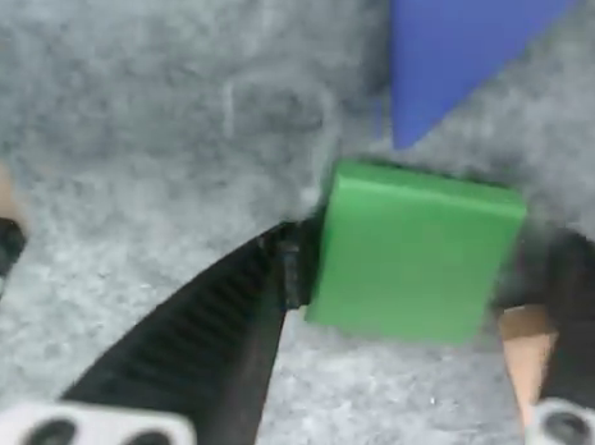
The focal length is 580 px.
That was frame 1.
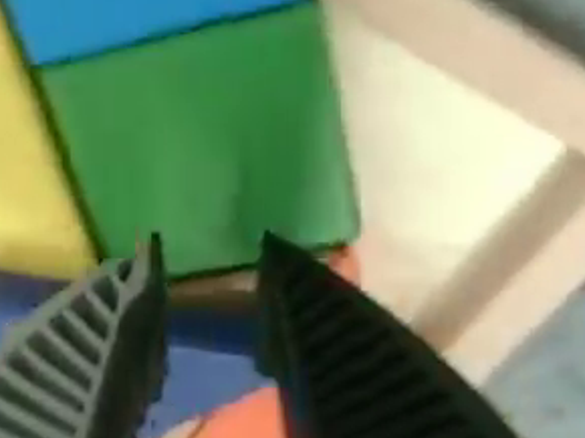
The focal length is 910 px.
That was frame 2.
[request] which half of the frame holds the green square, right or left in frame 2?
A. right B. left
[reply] B.
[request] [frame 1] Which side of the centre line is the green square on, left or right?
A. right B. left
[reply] A.
